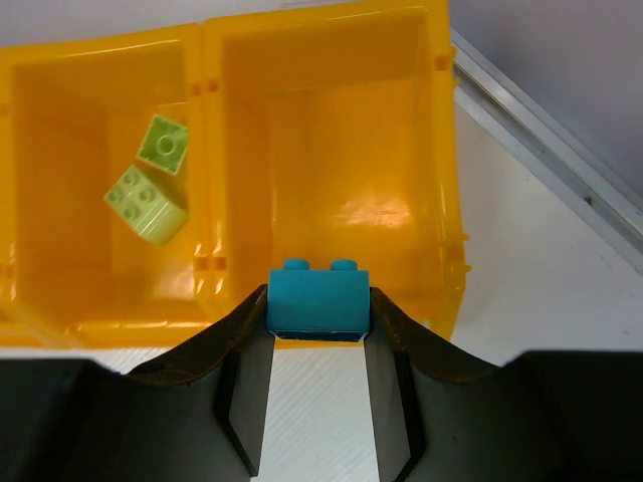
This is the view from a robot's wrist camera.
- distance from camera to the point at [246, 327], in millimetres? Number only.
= 102
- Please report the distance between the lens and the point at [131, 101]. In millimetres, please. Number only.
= 268
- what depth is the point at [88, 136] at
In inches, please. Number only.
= 10.5
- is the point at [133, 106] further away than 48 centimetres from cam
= no
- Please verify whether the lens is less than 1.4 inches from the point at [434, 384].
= no
